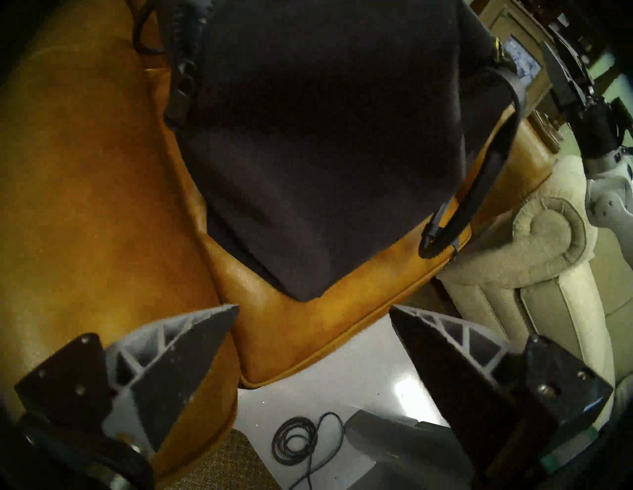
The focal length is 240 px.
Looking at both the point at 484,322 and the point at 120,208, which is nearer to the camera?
the point at 120,208

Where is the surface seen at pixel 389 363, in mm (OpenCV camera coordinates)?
(239, 383, 739)

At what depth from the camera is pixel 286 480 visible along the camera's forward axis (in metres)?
0.51

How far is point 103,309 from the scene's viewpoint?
0.341ft

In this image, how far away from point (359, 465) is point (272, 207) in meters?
0.79

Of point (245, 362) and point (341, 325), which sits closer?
point (245, 362)

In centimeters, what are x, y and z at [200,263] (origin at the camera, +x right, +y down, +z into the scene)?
(-9.5, 1.7, 19.5)

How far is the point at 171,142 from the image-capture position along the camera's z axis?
0.916 feet

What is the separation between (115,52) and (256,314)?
1.084ft

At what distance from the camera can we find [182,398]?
0.231 ft

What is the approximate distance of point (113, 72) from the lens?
176mm

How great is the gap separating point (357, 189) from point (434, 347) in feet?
0.43

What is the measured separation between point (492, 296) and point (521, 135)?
57.9cm

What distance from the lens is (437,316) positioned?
0.09 meters

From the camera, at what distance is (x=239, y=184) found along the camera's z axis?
0.541ft

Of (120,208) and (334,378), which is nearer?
(120,208)

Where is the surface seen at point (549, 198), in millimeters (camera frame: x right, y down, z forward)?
(632, -122, 540)

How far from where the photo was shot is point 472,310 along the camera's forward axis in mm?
871

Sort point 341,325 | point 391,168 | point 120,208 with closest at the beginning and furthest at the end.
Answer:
point 120,208
point 391,168
point 341,325

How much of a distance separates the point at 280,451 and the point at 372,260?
0.56 meters

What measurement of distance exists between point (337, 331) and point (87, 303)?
278mm

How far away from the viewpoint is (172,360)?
0.07m

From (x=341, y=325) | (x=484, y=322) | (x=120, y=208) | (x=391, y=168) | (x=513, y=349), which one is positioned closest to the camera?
(x=513, y=349)
